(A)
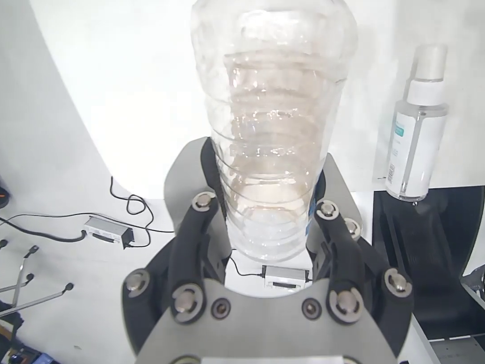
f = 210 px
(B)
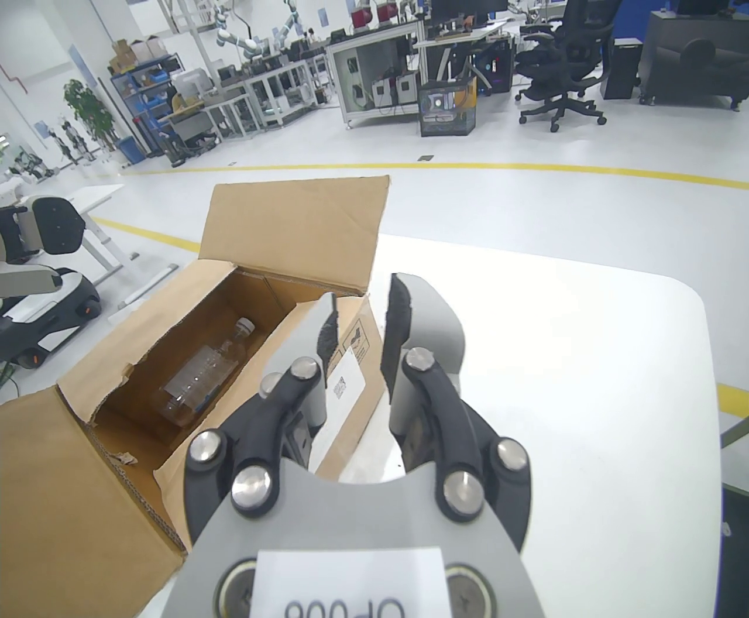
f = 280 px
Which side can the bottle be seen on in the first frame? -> Right
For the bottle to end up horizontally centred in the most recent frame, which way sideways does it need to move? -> Right
